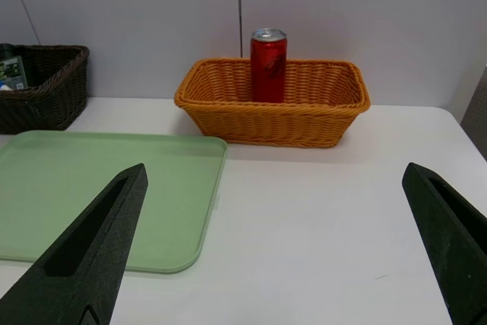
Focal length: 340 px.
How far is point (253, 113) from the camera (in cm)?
49.8
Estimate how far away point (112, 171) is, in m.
0.515
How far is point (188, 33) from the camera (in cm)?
61.9
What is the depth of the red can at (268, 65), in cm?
52.5
